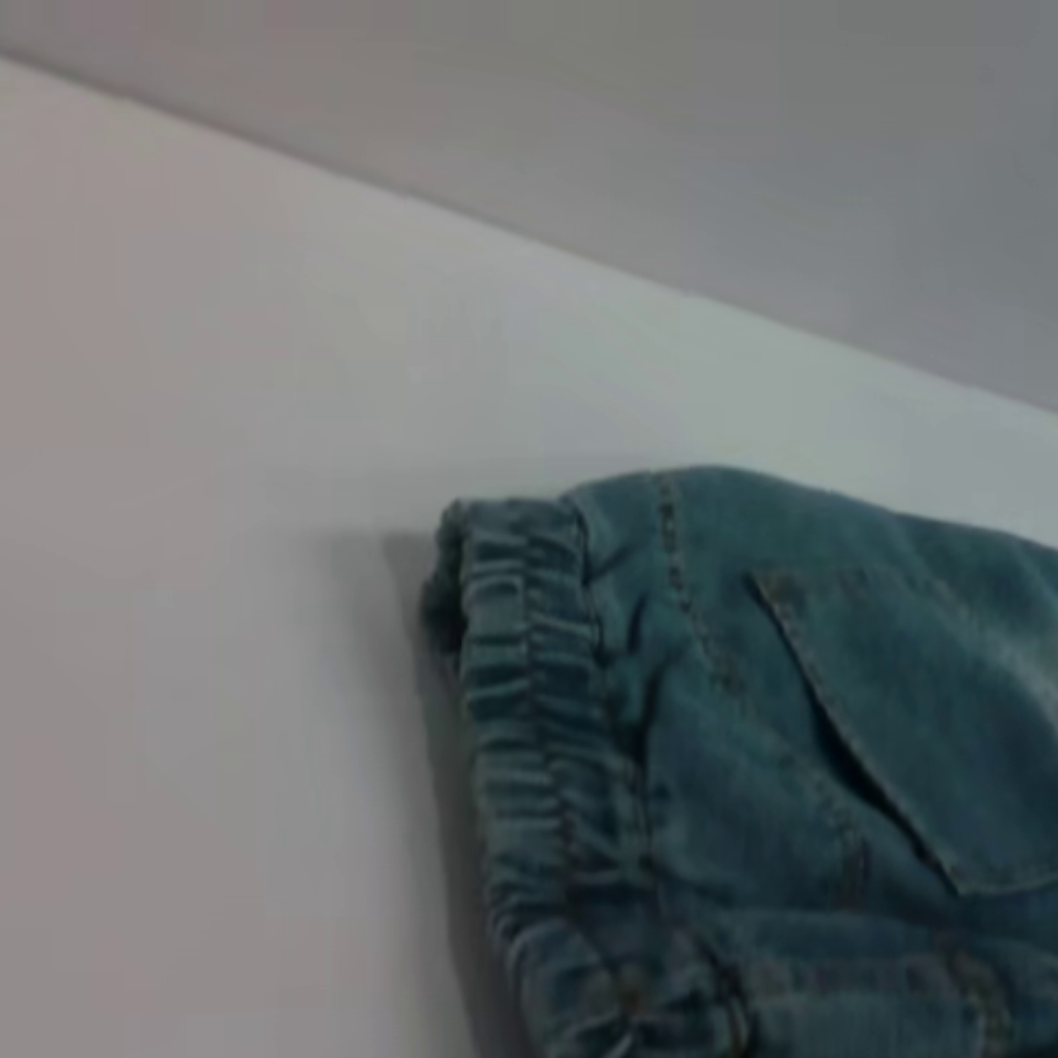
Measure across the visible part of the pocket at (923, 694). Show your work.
Physical size ~ 12.2 cm
Opposite edges: (835, 570), (1055, 880)
Size in pixels = sqrt((1055 - 835)**2 + (880 - 570)**2) = 380 px
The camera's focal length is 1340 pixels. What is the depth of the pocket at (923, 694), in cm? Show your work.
Depth = focal length * physical size / size in pixels = 1340 * 12.2 / 380 = 43.0 cm
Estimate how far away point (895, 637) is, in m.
0.462
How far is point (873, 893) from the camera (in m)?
0.357
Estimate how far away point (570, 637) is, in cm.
34.8
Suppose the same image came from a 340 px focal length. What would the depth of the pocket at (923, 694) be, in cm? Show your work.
Depth = focal length * physical size / size in pixels = 340 * 12.2 / 380 = 10.9 cm
